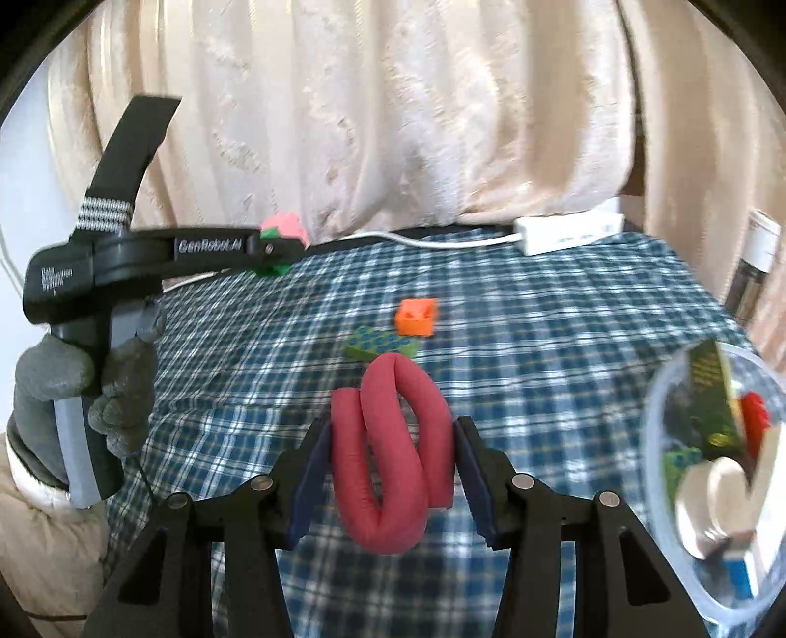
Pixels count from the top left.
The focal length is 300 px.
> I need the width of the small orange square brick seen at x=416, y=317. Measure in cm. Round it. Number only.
4
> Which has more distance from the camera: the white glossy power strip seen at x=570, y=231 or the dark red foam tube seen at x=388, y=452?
white glossy power strip
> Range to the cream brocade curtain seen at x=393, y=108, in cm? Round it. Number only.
28
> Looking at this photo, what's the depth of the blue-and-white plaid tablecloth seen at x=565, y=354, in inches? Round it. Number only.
9
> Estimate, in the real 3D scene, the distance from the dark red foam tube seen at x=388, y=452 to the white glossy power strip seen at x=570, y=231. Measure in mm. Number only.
387
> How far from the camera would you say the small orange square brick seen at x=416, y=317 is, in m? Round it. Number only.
0.27
